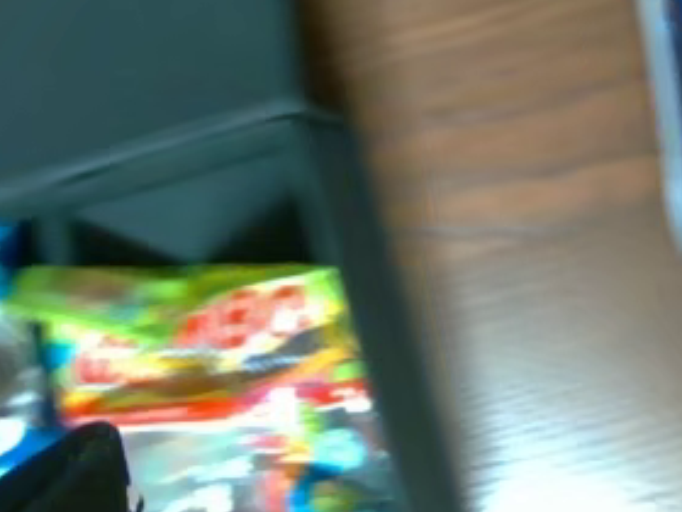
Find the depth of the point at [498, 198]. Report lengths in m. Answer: 0.299 metres.
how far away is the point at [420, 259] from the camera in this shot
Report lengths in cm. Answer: 30.8 centimetres.
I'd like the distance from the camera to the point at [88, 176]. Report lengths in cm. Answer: 24.8 centimetres.
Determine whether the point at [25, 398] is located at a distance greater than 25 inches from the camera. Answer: No.
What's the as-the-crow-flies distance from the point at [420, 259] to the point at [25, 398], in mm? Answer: 157 millimetres.
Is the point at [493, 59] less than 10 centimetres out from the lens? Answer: No.
